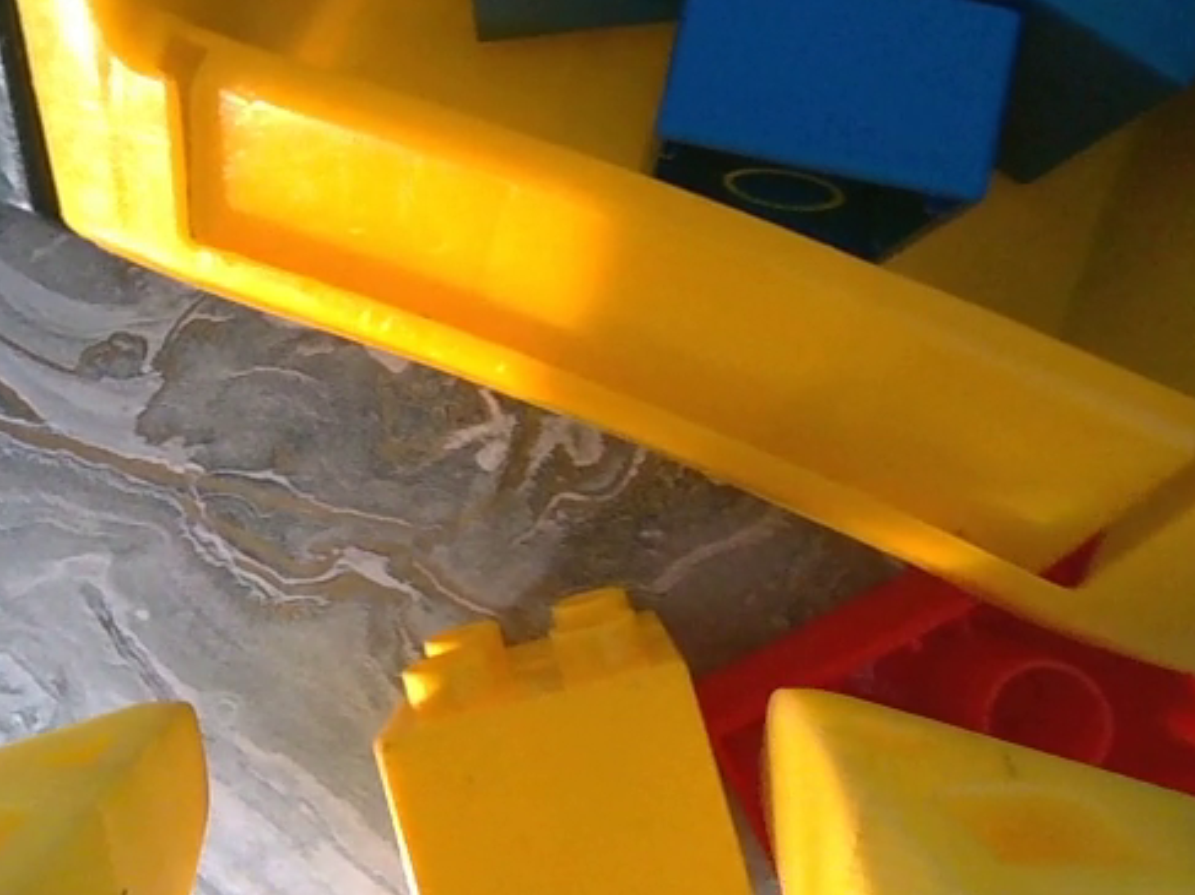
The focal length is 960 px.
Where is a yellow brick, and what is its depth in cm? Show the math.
Position in the image: (558, 798)
Edge pixels: (403, 852), (718, 769)
Apparent span = √((718 − 403)² + (852 − 769)²) = 326 px
Real span ≈ 3.1 cm
Distance = focal length × real span ÷ apparent span = 960 × 3.1 ÷ 326 = 9.1 cm
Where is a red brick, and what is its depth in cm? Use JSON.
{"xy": [987, 687], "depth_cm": 9.8}
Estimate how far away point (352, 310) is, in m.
0.093
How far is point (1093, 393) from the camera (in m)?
0.075
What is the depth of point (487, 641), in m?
0.106
